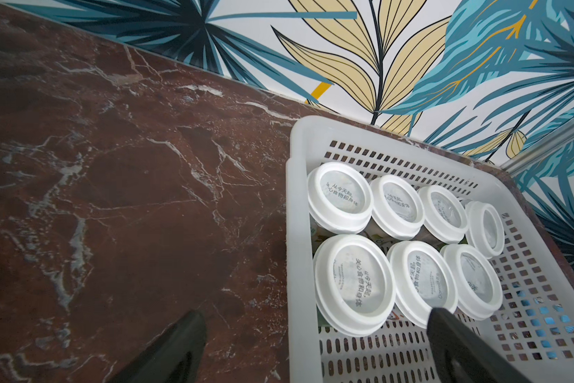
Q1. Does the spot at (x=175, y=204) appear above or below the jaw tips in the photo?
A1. The spot at (x=175, y=204) appears above the jaw tips in the photo.

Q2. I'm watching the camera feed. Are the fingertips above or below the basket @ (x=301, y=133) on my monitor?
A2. In the frame, the fingertips are below the basket @ (x=301, y=133).

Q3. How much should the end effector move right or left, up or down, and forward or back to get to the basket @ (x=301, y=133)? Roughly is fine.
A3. I'd say 1 in left, 1 in up and 6 in forward.

